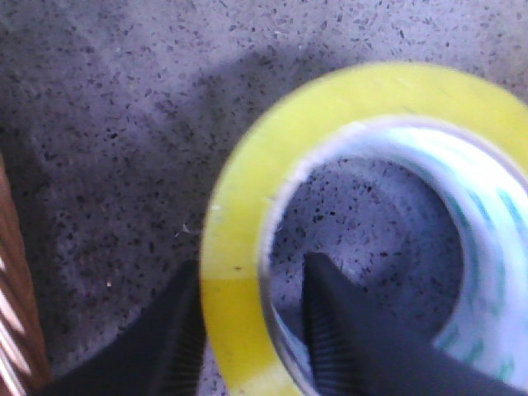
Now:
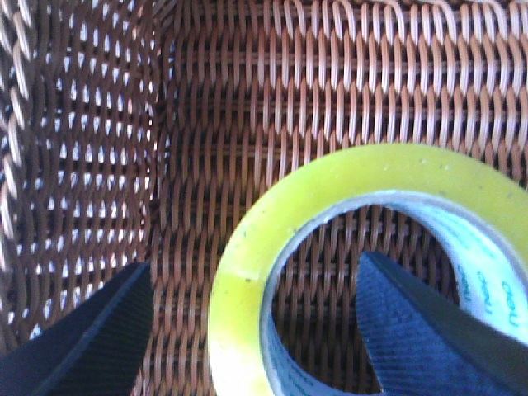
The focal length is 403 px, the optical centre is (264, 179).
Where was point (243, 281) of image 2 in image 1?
moved
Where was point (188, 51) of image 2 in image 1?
out of view
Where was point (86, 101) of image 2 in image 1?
out of view
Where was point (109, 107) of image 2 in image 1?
out of view
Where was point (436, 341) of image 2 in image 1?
on the gripper
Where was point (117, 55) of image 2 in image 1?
out of view
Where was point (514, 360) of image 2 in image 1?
on the gripper
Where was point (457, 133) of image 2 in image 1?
out of view
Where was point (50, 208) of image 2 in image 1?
out of view
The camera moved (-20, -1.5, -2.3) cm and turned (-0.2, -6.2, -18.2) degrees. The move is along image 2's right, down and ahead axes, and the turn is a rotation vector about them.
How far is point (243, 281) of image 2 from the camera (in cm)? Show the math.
Same point in image 1: it moved, so can't triangulate
Depth ≈ 13.2 cm
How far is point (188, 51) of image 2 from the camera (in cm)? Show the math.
Same point in image 1: out of view, so can't triangulate
Depth ≈ 19.1 cm
